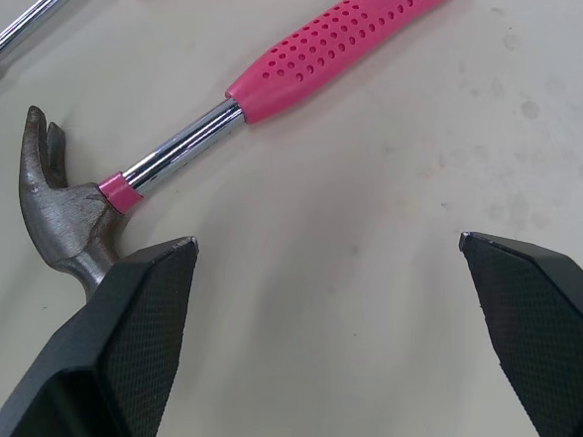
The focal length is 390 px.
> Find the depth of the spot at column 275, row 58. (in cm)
13.2 centimetres.
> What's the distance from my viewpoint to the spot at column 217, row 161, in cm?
It's 13.3 centimetres away.
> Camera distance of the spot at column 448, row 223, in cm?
13.5 centimetres.
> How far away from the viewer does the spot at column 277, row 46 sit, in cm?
The depth is 13.4 centimetres.
